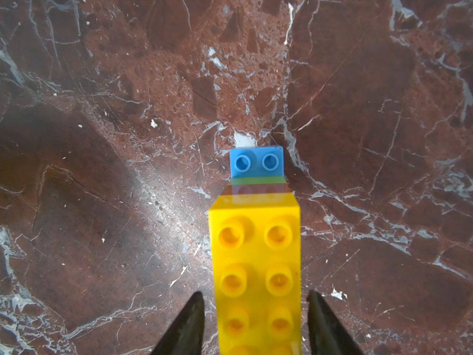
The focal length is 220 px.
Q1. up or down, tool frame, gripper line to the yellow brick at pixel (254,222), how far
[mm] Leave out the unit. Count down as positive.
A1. -41

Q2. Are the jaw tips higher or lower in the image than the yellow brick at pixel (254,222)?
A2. lower

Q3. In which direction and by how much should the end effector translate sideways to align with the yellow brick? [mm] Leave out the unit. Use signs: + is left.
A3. +1

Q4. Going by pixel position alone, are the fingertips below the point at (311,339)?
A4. no

